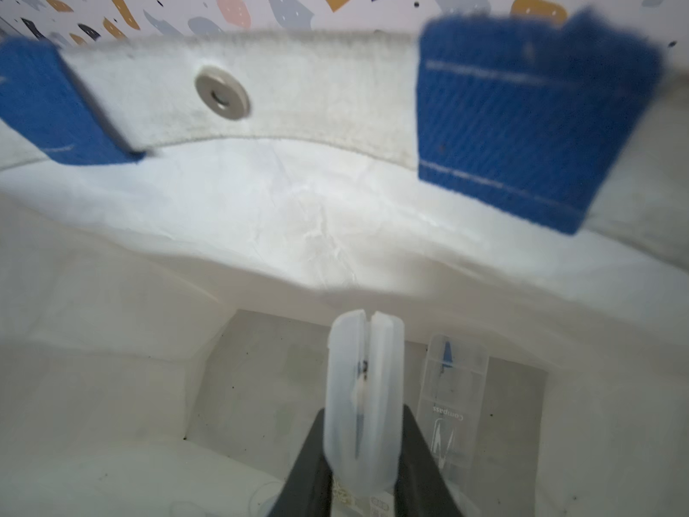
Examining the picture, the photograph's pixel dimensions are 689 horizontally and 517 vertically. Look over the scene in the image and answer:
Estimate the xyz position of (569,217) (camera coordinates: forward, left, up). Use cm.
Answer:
(5.7, -4.7, 0.8)

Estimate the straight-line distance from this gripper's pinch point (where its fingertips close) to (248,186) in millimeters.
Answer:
91

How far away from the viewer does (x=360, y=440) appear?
7.0 centimetres

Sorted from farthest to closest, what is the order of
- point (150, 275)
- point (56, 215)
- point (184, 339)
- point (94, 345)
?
point (184, 339) → point (150, 275) → point (94, 345) → point (56, 215)

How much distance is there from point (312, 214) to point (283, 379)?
0.195m

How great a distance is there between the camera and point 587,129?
4.5cm

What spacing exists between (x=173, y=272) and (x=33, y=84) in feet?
0.474

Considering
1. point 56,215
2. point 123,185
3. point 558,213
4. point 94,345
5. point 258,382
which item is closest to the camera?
point 558,213

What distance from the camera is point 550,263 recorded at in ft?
0.239

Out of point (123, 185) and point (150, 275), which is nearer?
point (123, 185)

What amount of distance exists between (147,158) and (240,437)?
248mm

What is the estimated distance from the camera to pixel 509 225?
0.071 metres

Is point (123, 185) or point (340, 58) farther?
point (123, 185)

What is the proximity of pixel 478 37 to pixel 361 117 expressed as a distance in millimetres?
31

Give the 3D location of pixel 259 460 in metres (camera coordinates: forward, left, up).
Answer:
(0.263, 0.074, -0.166)

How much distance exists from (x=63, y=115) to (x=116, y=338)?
0.133m

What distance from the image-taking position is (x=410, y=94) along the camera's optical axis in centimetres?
6.1

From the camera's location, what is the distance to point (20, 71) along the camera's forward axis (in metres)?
0.092

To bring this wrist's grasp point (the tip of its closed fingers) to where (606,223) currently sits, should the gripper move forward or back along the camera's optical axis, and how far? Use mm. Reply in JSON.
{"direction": "back", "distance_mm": 42}

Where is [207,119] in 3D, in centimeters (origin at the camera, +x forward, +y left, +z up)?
(9.4, 4.3, 4.1)

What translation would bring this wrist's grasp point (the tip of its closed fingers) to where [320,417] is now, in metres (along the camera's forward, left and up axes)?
(-0.008, 0.014, 0.006)

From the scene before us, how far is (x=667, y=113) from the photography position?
0.127ft

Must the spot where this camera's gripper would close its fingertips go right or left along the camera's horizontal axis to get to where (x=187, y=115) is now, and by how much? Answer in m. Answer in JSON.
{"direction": "left", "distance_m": 0.056}

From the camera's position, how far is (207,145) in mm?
103

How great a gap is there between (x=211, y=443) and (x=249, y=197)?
0.838 feet

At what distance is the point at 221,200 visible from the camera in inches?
5.01

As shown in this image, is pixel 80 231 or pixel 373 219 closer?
pixel 373 219
